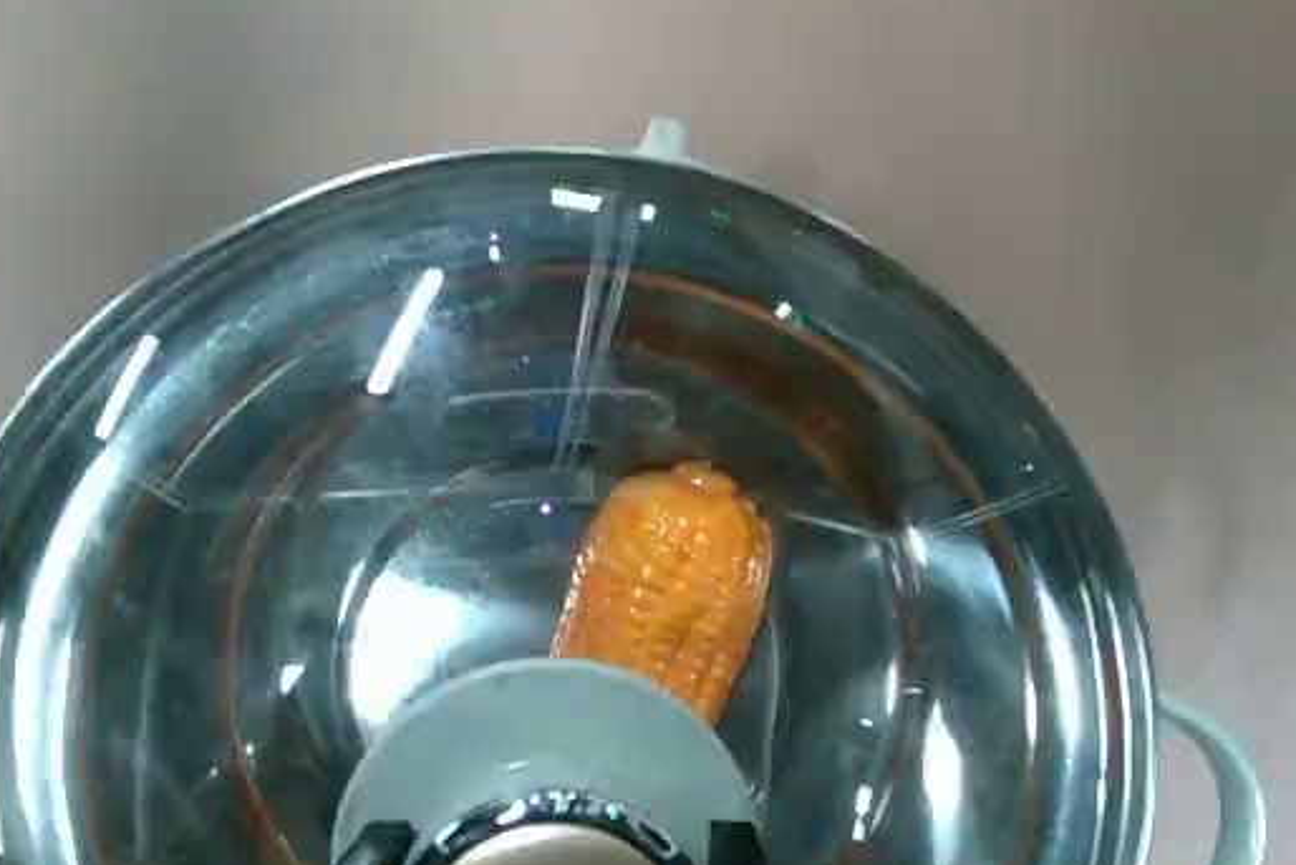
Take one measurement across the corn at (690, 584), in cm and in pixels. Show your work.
Real size ~ 5.0 cm
Edge pixels: (582, 537), (765, 616)
Size in pixels = sqrt((765 - 582)**2 + (616 - 537)**2) = 199 px
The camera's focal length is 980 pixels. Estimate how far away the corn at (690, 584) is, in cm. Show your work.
Depth = focal length * real size / size in pixels = 980 * 5.0 / 199 = 24.6 cm
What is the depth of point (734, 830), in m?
0.14
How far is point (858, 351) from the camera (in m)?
0.20
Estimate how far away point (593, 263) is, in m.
0.20
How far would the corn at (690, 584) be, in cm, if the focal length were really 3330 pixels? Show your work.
Depth = focal length * real size / size in pixels = 3330 * 5.0 / 199 = 83.7 cm
